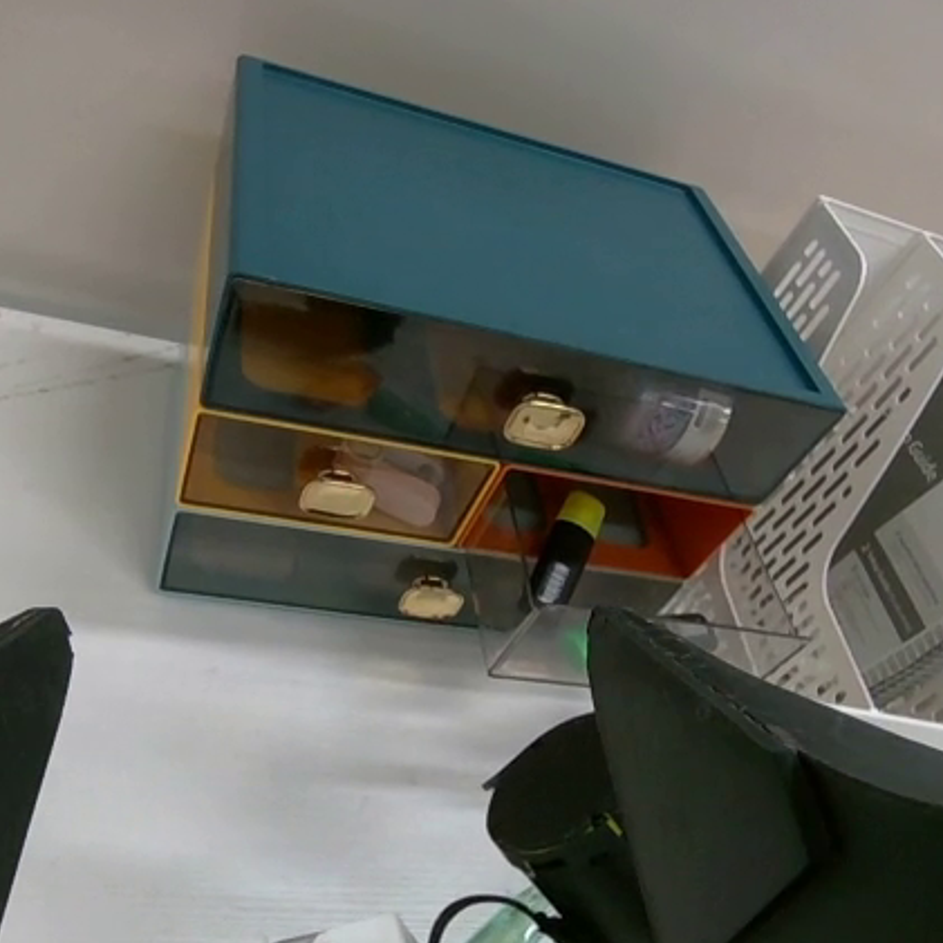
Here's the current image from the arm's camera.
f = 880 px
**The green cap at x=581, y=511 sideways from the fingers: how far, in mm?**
146 mm to the right

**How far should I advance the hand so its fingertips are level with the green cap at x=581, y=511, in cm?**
26.7 cm

